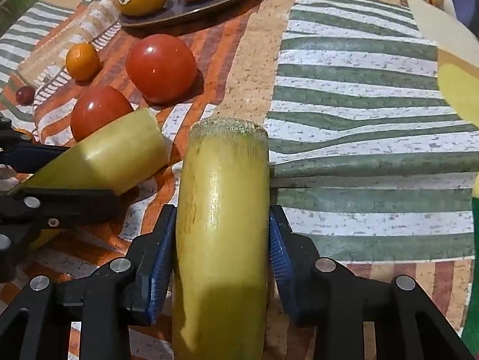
Suppose a half-photo thumbnail must include the tomato at (162, 68). Which half, right or left, should it show?
Left

If the robot grabbed at the view's centre and missed the tomato at (162, 68), on which side of the tomato at (162, 68) did that attempt land, right or left?
Right

